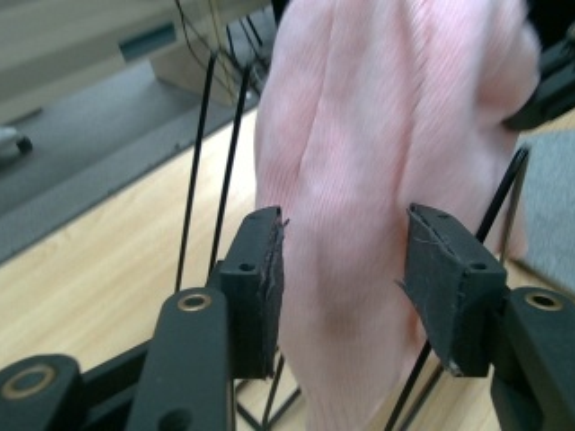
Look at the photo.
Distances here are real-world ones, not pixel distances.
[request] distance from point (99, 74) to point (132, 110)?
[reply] roughly 0.504 m
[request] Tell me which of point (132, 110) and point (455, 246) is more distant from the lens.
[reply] point (132, 110)
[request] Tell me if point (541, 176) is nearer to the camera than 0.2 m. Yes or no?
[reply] no
